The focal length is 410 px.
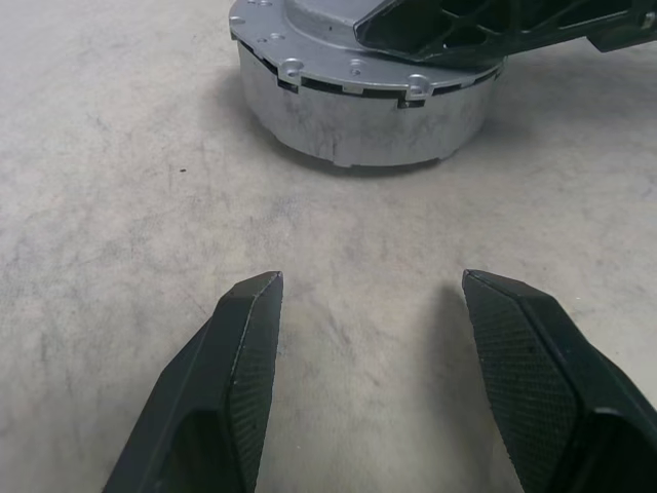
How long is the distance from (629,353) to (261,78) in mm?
101

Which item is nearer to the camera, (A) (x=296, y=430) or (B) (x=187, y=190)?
(A) (x=296, y=430)

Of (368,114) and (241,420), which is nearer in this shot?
(241,420)

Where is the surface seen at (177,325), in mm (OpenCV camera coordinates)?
(-30, 15, 82)

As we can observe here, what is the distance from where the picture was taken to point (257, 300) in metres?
0.092

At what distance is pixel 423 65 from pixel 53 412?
0.107 metres

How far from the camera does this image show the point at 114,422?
71 millimetres

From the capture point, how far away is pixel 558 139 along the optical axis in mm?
127

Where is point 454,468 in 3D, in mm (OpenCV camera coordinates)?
(22, 37, 68)

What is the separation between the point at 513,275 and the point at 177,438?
7.6 centimetres

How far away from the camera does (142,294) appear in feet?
0.296

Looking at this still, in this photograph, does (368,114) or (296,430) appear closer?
(296,430)

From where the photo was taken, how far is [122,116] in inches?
5.18

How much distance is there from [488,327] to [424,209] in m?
0.035

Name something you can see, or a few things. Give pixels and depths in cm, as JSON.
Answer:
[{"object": "motor housing", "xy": [358, 112], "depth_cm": 9.6}]

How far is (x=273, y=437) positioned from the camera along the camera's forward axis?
0.226 feet

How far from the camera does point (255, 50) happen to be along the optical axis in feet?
0.325

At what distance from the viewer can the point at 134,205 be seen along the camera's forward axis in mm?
110
